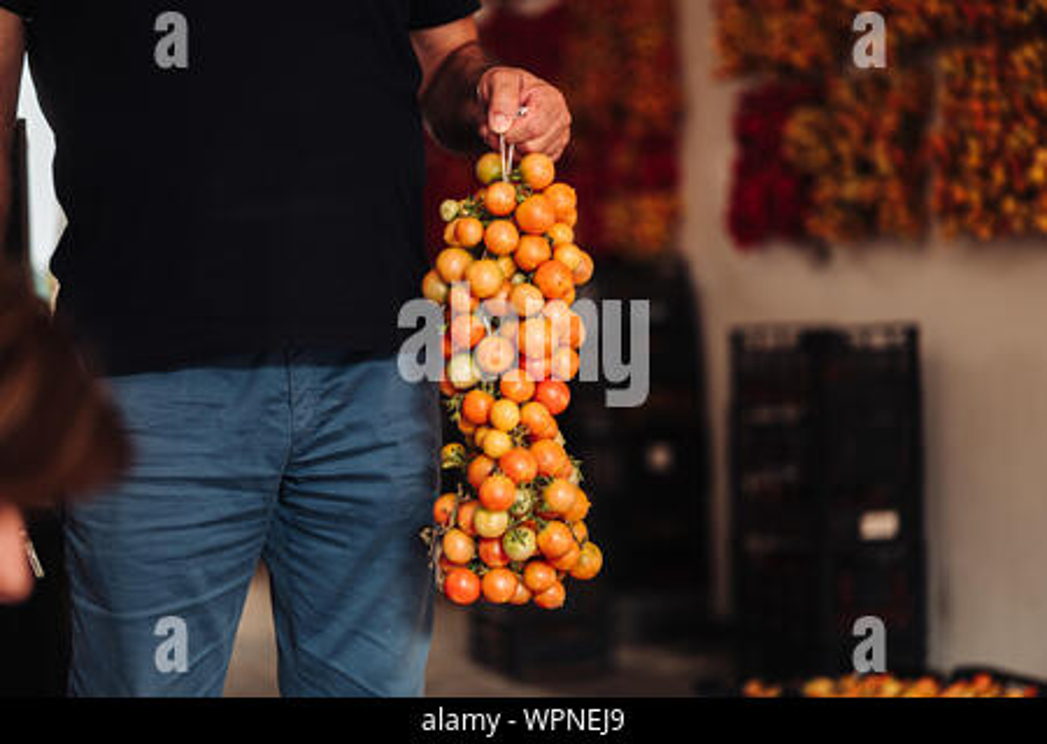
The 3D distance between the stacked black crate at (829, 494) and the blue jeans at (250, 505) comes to 218 centimetres.
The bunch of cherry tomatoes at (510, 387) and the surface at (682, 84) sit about 325 centimetres from each other.
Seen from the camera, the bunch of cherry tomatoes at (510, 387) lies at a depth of 213 centimetres.
